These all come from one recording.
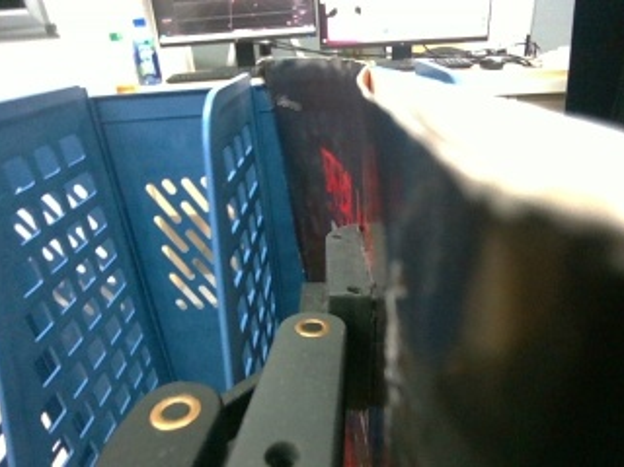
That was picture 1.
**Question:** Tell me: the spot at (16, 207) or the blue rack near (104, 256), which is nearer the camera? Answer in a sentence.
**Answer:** Weighing the spot at (16, 207) against the blue rack near (104, 256) for camera distance, the nearer is the spot at (16, 207).

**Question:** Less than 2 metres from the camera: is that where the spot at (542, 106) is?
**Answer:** yes

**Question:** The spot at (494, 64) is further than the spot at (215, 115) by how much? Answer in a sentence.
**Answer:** The distance from the camera to the spot at (494, 64) exceeds that to the spot at (215, 115) by 1.143 metres.

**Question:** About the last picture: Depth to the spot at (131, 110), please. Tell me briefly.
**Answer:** The depth at the spot at (131, 110) is 0.218 metres.

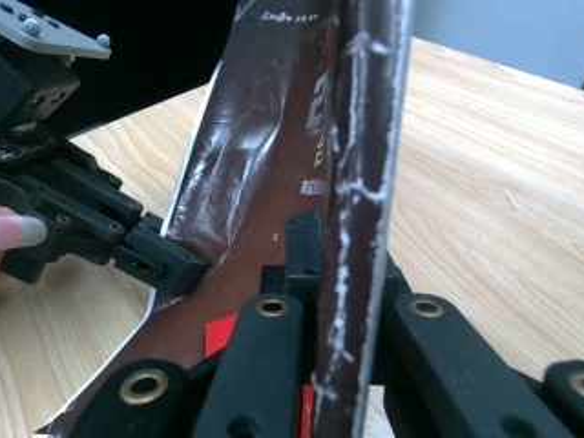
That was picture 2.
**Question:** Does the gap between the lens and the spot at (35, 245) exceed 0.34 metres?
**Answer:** no

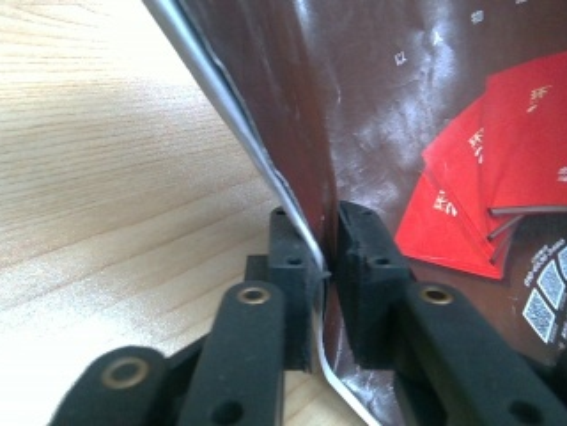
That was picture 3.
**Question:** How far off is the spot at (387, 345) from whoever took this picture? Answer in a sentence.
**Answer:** The camera sees the spot at (387, 345) at a depth of 0.077 metres.

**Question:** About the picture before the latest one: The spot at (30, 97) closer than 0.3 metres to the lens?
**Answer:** yes

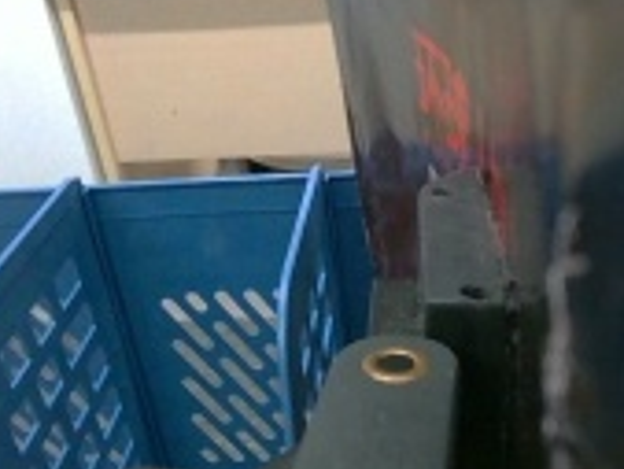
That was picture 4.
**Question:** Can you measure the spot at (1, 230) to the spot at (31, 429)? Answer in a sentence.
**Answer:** The estimated distance from the spot at (31, 429) to the spot at (1, 230) is 0.081 metres.

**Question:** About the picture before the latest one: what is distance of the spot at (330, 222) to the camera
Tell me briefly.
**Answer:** The spot at (330, 222) is at a depth of 0.100 metres.

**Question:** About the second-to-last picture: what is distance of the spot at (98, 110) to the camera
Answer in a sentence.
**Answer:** The camera is separated from the spot at (98, 110) by 0.139 metres.

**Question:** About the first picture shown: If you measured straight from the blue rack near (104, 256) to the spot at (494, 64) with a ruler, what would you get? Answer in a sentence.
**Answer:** Between the blue rack near (104, 256) and the spot at (494, 64), the distance is 1.369 metres.

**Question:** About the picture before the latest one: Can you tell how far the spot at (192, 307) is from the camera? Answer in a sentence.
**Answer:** The picture puts the spot at (192, 307) at a depth of 0.117 metres.

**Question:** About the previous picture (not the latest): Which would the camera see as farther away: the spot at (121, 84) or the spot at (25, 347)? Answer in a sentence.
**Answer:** Depth comparison of the spot at (121, 84) and the spot at (25, 347): the farther is the spot at (121, 84).

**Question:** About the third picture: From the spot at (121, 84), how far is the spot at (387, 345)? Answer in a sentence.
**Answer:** A string stretched from the spot at (121, 84) to the spot at (387, 345) would measure 0.135 metres.

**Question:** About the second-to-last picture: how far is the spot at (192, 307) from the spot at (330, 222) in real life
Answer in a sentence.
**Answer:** The Euclidean distance from the spot at (330, 222) to the spot at (192, 307) measures 0.051 metres.

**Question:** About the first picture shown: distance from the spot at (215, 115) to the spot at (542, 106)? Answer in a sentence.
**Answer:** The spot at (542, 106) lies at a distance from the spot at (215, 115) of about 1.301 metres.

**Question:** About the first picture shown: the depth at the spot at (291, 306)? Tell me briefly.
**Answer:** The spot at (291, 306) sits 0.263 metres from the camera.

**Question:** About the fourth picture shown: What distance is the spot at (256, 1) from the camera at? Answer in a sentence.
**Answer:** Seen from the camera, the spot at (256, 1) lies at a depth of 1.382 metres.

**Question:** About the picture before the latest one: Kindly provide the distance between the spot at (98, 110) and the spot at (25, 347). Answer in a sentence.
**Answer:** The estimated distance from the spot at (25, 347) to the spot at (98, 110) is 0.083 metres.

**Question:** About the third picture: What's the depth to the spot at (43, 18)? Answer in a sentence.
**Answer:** From the lens, the spot at (43, 18) is about 0.151 metres away.

